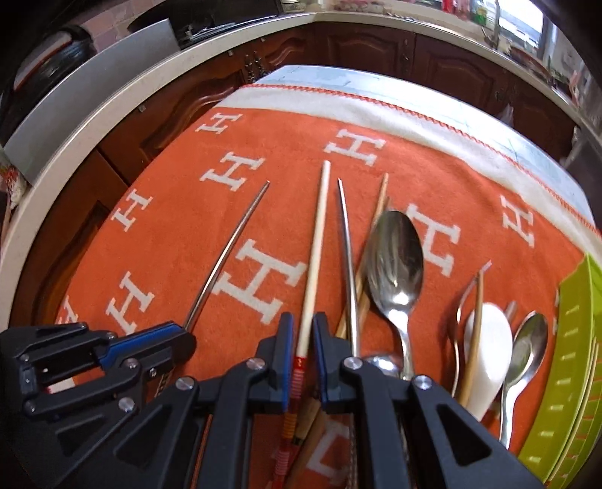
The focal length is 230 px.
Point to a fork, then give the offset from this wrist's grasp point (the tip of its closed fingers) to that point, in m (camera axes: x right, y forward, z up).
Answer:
(458, 316), offset (0.094, -0.016, 0.001)

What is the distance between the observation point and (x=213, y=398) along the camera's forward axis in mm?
64

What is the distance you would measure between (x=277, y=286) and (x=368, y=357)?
6.9 centimetres

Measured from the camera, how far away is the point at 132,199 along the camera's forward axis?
7.78 inches

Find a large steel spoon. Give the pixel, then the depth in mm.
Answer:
(395,263), 124 mm

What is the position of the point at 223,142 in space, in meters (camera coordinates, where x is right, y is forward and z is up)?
(-0.085, 0.215, 0.126)

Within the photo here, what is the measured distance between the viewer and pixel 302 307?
0.131 m

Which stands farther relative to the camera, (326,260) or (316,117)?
(316,117)

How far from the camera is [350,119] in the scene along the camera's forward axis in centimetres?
21.2

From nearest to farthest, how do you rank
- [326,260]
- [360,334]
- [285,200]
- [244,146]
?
[360,334], [326,260], [285,200], [244,146]

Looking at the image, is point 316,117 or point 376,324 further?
point 316,117

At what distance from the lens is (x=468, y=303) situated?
0.121 meters

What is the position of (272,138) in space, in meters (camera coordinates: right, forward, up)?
(-0.029, 0.207, 0.122)

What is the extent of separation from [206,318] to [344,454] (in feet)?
0.392

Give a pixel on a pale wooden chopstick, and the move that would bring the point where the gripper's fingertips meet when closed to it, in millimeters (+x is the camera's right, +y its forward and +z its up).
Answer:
(316, 256), offset (8, 14, 38)

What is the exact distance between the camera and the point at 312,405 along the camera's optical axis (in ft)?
0.343

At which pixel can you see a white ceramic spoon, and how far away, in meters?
(489, 354), 0.088 meters

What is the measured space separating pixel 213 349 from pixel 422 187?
0.641 ft

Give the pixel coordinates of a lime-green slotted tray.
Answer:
[576,339]

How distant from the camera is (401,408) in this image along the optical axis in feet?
0.209

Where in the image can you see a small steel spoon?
(527, 350)

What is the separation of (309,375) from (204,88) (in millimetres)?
490

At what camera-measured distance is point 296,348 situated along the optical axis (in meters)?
0.119
